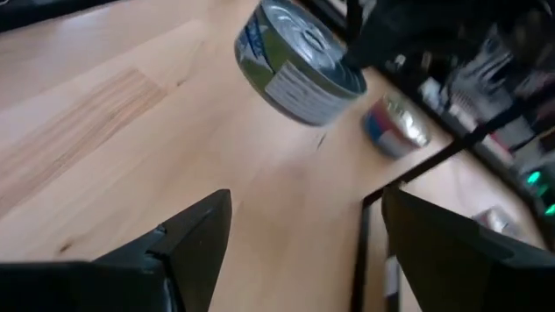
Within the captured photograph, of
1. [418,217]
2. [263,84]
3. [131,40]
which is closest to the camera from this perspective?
[418,217]

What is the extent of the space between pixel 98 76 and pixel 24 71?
3.9 cm

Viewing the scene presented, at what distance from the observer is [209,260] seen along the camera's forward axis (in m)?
0.084

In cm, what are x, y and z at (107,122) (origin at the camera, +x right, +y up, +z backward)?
(-10.9, 2.2, -18.3)

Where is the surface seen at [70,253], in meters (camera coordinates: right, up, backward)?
(-0.099, -0.047, -0.136)

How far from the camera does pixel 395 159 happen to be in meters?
0.375

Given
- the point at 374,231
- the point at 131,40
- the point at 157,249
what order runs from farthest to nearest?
the point at 374,231, the point at 131,40, the point at 157,249

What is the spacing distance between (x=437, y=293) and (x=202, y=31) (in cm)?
30.2

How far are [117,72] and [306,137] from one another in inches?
6.89

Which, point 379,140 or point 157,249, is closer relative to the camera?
point 157,249

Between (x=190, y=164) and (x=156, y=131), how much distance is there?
3.3cm

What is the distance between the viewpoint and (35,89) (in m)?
0.169

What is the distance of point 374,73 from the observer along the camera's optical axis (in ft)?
1.702

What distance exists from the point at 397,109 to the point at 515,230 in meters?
0.213

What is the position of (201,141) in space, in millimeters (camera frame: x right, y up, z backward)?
(-58, 11, -216)

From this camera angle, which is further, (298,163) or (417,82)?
(417,82)

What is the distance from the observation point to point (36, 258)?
0.422ft

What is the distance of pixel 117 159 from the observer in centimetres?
17.3

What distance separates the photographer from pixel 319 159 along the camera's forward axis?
0.284 m

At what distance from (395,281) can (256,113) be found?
17.8cm

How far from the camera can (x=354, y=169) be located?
0.311 meters

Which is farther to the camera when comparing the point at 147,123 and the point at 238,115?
the point at 238,115

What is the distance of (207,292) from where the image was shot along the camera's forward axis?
0.084 meters
